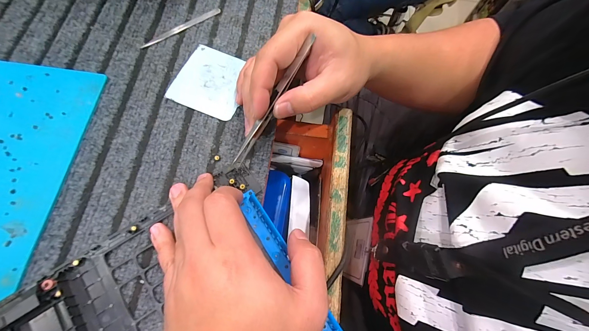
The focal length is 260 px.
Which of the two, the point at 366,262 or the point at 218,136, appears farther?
the point at 366,262

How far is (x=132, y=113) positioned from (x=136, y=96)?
0.067ft

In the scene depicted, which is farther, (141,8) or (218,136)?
(141,8)

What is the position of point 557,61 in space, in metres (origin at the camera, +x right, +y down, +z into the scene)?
(0.224, -0.088, 0.222)

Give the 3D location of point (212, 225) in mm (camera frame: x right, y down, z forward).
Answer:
(-55, 41, 176)

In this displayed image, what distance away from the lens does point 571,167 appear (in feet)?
0.652

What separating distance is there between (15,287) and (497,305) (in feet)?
1.271

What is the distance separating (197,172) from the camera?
10.04 inches

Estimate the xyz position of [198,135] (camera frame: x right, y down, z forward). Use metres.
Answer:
(-0.098, -0.031, 0.268)

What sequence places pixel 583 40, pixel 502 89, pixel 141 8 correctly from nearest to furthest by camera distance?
pixel 583 40 → pixel 502 89 → pixel 141 8

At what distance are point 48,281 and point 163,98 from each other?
0.619ft

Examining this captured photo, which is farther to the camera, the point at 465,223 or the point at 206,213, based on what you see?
the point at 465,223

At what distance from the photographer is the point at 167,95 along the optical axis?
27.8 centimetres

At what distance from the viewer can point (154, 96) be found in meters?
0.280

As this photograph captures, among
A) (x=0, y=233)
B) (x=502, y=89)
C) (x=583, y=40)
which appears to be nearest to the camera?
(x=583, y=40)

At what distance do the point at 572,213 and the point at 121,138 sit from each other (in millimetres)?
386

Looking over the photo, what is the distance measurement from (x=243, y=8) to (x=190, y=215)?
271 mm

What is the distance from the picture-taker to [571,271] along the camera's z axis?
17.5 cm

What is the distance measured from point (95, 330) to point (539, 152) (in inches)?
15.33

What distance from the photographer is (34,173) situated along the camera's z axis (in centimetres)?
24.7

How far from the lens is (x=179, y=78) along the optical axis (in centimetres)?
28.6

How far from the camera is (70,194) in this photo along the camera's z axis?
0.244 m

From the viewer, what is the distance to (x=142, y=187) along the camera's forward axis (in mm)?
249
